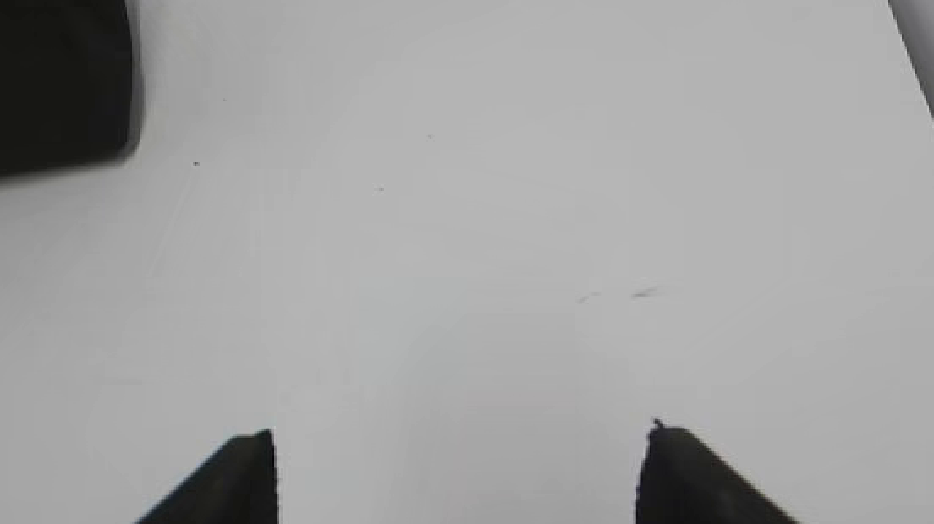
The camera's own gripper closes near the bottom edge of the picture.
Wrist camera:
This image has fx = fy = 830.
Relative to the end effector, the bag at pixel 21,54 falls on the left.
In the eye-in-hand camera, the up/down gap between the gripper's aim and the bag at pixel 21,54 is 3 centimetres up.
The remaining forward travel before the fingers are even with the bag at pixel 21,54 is 30 centimetres.
